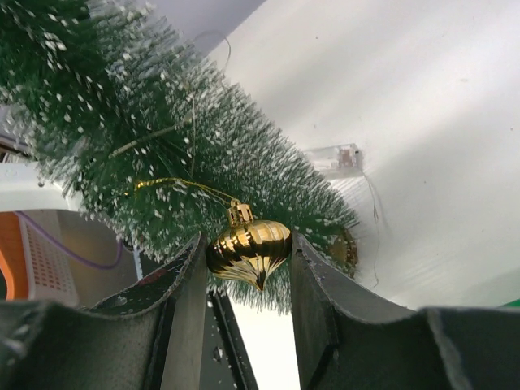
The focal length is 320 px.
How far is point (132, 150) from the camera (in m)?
0.147
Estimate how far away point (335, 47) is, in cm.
45.7
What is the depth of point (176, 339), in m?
0.071
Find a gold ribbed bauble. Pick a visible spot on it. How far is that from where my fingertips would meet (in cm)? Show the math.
Where the fingertips would meet: at (251, 241), depth ≈ 14.9 cm
Gold ribbed bauble: at (246, 253), depth ≈ 12.9 cm
Ahead = object depth - fingertip depth = 12.9 - 14.9 = -2.0 cm
Right of the fingertips ≈ -0.2 cm
Down from the fingertips ≈ 0.3 cm
Distance = √(ahead² + right² + down²) = √((-2.0)² + (-0.2)² + 0.3²) = 2.0 cm
